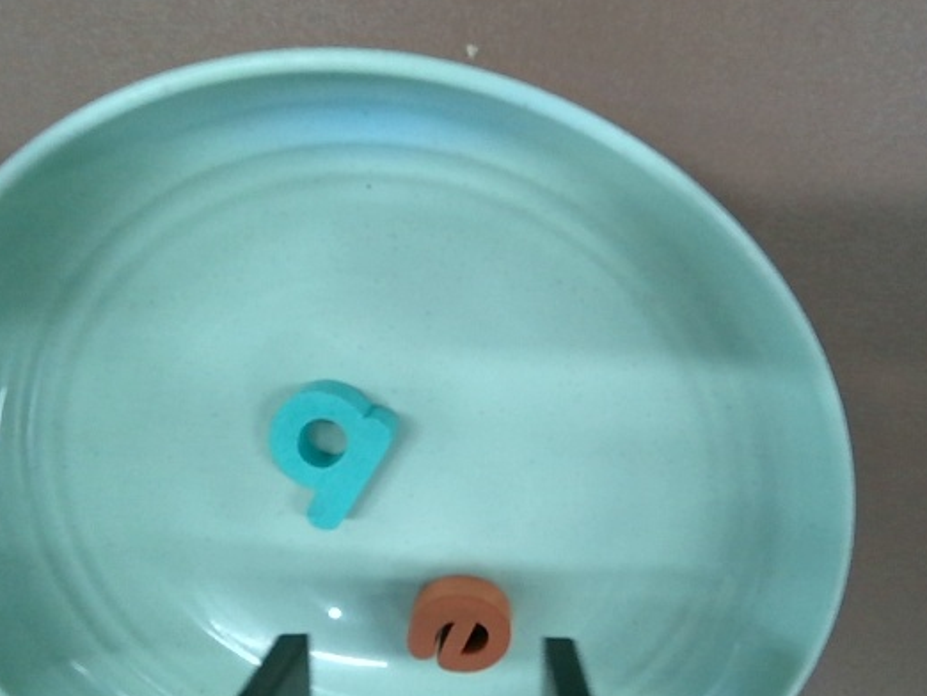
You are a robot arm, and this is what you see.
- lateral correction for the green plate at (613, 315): right
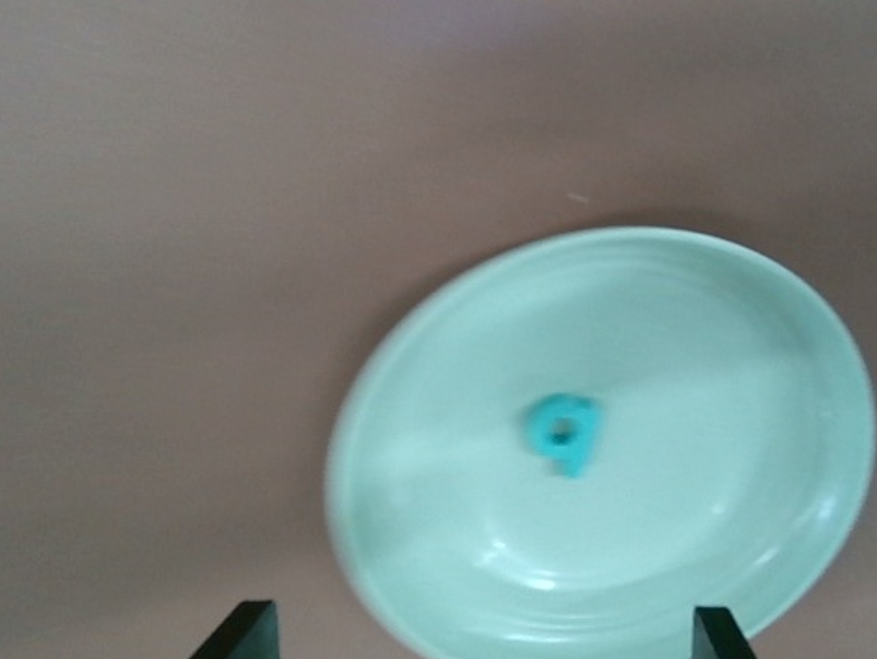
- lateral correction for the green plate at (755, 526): right
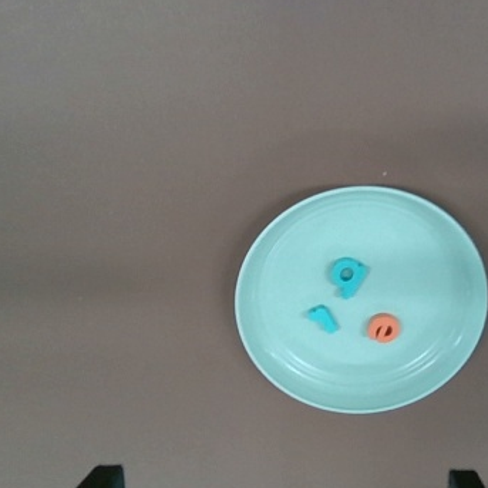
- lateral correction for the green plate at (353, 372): right
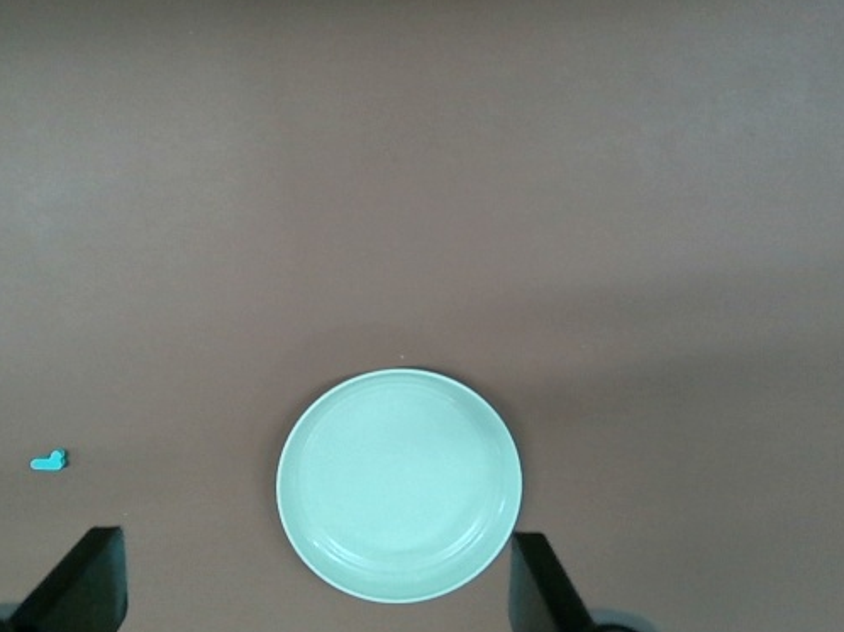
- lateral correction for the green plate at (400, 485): right
